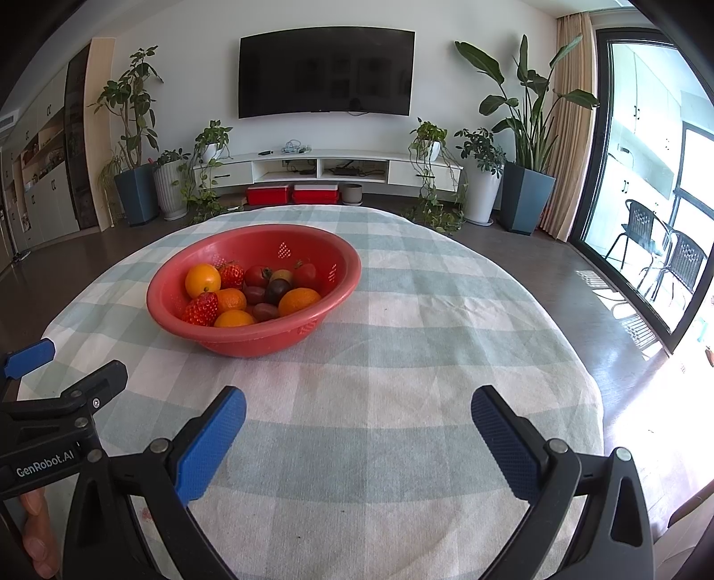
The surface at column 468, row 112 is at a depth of 5.4 ft.
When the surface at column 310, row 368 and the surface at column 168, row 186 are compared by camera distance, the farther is the surface at column 168, row 186.
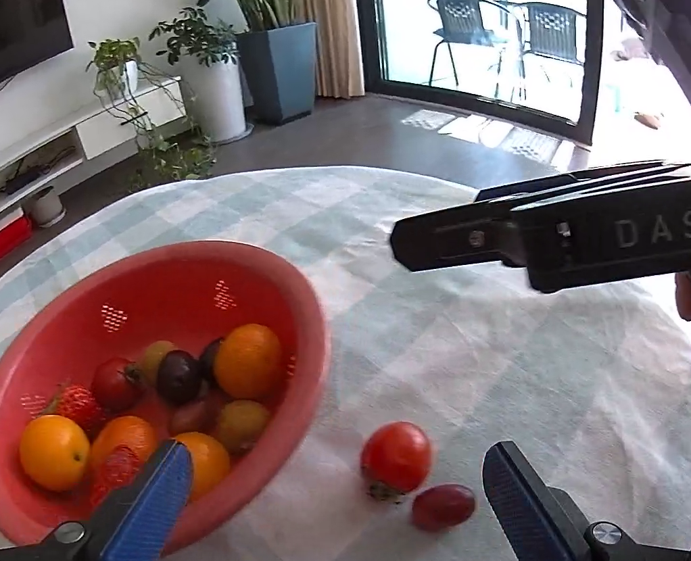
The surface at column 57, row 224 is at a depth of 5.3 ft.
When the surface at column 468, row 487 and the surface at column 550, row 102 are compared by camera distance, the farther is the surface at column 550, row 102.
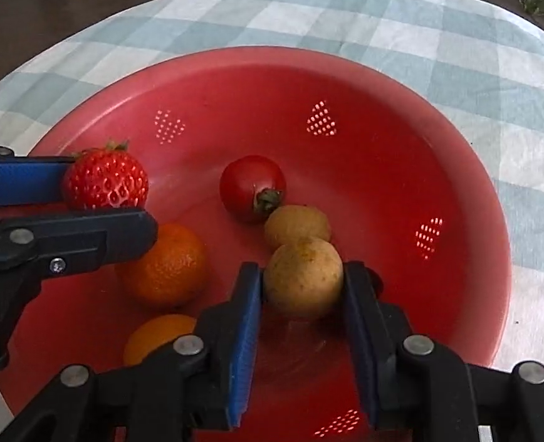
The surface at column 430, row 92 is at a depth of 0.7 ft.
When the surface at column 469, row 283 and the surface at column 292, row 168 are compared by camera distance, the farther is the surface at column 292, row 168.
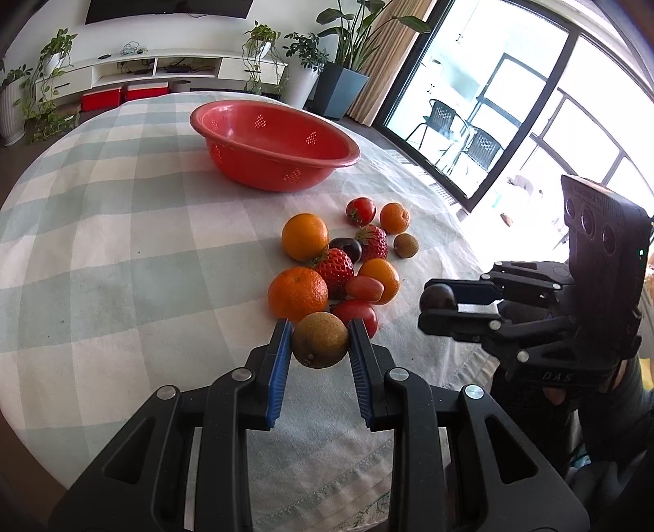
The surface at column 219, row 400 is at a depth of 0.2 ft.
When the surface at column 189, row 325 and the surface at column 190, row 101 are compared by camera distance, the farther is the surface at column 190, row 101.
